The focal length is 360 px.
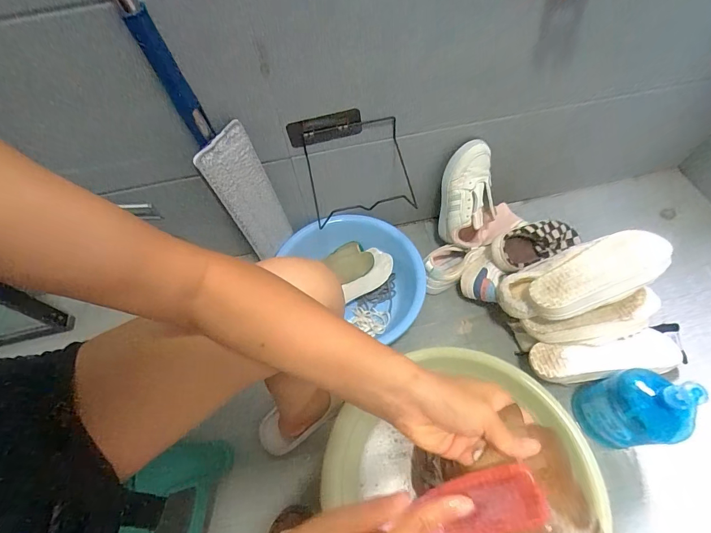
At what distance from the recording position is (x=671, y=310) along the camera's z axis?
30.88 inches

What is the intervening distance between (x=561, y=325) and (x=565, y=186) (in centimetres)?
44.6

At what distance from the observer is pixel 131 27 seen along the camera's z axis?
442 millimetres

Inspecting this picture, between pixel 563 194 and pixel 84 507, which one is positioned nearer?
pixel 84 507

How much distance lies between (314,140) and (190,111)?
0.220 meters

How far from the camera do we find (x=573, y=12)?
0.573 m

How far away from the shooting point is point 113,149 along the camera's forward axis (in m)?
0.634

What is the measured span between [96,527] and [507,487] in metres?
0.408

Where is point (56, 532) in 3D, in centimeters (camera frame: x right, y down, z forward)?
(-29.5, 26.3, 35.7)

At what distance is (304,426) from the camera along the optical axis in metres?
0.690

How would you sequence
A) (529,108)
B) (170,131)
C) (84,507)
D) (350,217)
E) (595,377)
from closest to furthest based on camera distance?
1. (84,507)
2. (170,131)
3. (595,377)
4. (529,108)
5. (350,217)

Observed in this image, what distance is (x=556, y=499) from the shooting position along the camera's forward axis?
0.900 feet

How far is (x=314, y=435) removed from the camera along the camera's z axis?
0.754m

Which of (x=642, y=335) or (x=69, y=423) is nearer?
(x=69, y=423)

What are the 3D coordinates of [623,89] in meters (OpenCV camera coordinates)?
(0.543, -0.359, 0.732)

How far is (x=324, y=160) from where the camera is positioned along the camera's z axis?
2.371ft

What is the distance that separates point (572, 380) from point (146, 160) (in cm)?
86.0

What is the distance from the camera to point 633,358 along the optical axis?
63.9cm

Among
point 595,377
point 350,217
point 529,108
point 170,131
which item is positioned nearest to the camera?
point 170,131

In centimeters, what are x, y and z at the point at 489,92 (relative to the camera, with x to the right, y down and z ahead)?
(25.5, -33.0, 68.6)

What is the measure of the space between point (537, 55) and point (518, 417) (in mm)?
625

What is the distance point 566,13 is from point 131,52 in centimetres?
64.5

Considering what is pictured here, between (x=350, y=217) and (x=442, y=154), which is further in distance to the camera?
(x=350, y=217)
